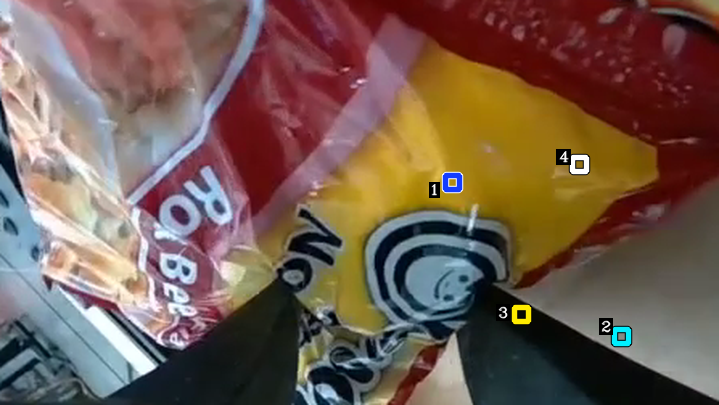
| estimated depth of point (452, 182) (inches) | 3.2 |
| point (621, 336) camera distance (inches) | 4.0 |
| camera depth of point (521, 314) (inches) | 3.4 |
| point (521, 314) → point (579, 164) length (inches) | 1.0 |
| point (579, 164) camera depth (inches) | 3.0 |
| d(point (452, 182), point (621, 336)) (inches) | 2.0 |
